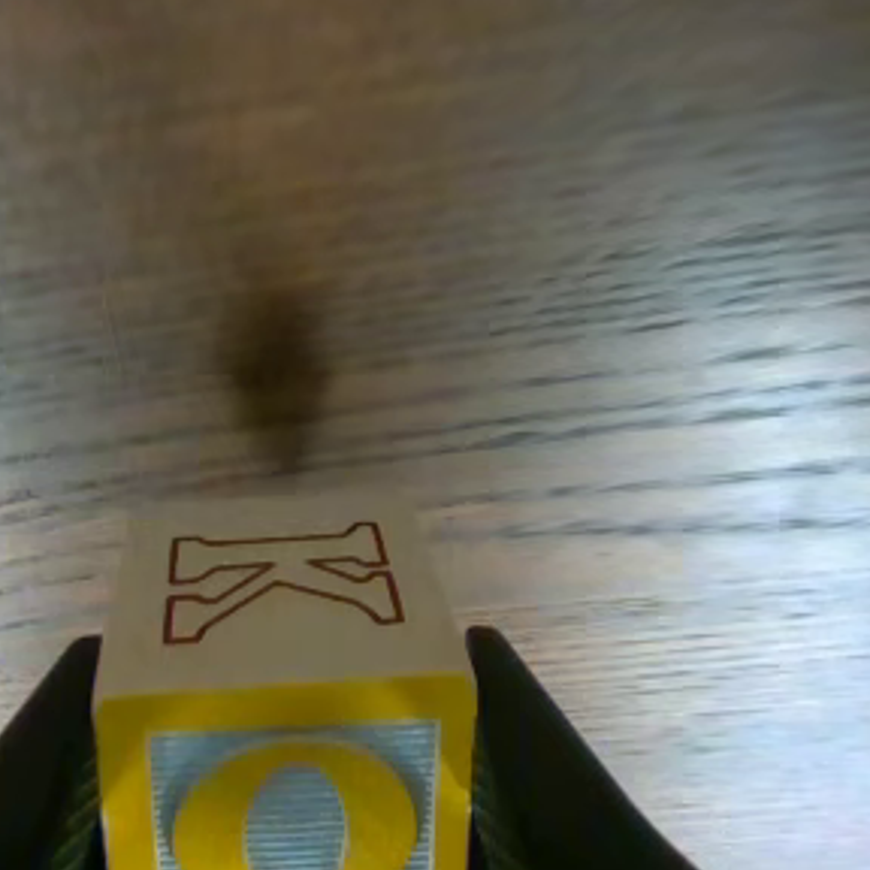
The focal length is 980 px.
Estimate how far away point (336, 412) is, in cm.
10.9
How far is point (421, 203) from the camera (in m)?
0.09
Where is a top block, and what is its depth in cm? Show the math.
Pixel: (285, 696)
Edges: (98, 687), (472, 687)
Apparent span = 472 − 98 = 374 px
Physical span ≈ 2.8 cm
Depth = focal length × physical span ÷ apparent span = 980 × 2.8 ÷ 374 = 7.3 cm
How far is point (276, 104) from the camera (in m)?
0.09
